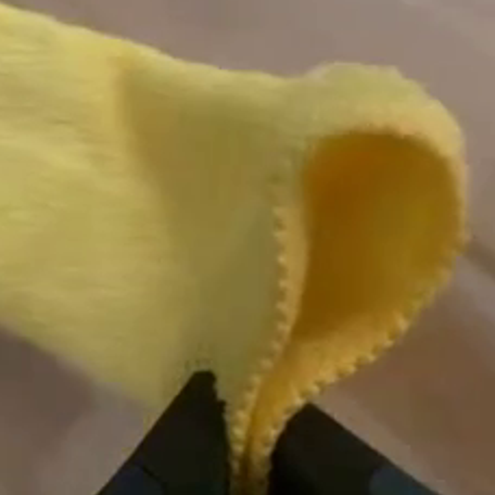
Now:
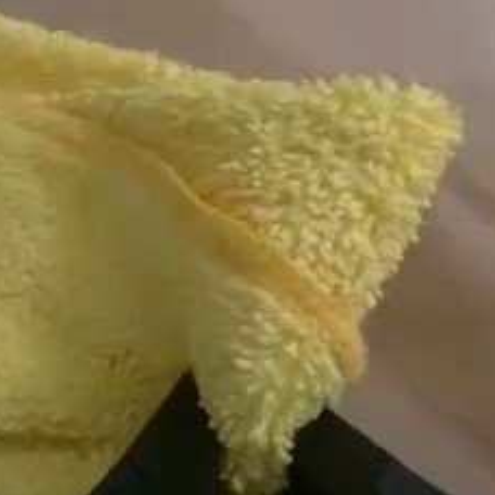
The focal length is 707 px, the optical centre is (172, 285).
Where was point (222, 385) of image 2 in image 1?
moved
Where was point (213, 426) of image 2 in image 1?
on the gripper
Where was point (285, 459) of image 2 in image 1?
on the gripper
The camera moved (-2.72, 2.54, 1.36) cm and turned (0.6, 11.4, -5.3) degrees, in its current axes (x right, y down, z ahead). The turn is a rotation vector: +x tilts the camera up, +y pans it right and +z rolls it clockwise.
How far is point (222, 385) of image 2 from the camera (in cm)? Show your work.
Same point in image 1: it moved, so can't triangulate
Depth by eye ≈ 8.3 cm
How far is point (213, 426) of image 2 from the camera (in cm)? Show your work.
Same point in image 1: it moves with the camera, so can't triangulate
Depth by eye ≈ 8.3 cm
